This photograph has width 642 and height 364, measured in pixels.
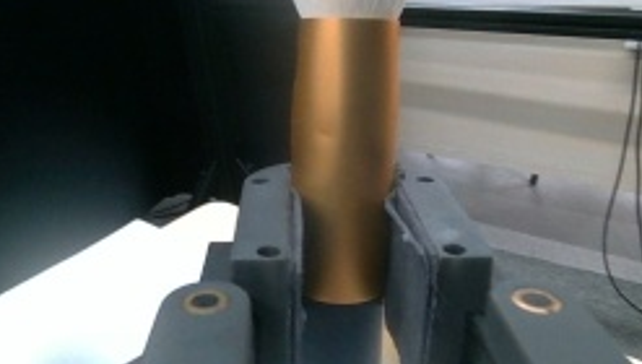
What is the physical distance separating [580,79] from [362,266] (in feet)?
4.444

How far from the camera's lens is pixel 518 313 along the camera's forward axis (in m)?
0.068

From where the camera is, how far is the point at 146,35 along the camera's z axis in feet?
4.493

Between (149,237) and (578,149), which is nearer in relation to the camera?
(149,237)

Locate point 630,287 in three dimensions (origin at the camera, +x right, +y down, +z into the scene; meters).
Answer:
(0.747, 0.255, 1.406)

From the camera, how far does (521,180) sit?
1898 millimetres

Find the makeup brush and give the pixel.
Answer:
(339, 180)

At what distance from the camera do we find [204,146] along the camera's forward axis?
154.8 centimetres

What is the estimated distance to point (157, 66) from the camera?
1408 millimetres

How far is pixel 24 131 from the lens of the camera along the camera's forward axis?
115.3 cm

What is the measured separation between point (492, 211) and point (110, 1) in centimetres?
123.3

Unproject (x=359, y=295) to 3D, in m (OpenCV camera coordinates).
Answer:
(0.006, 0.018, 0.090)

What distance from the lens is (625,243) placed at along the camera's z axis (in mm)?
1537

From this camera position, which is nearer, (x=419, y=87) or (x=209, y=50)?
(x=209, y=50)

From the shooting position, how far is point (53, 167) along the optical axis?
122.0 centimetres

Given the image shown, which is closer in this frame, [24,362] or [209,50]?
[24,362]

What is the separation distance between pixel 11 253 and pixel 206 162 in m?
0.563

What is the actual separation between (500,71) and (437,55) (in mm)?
167
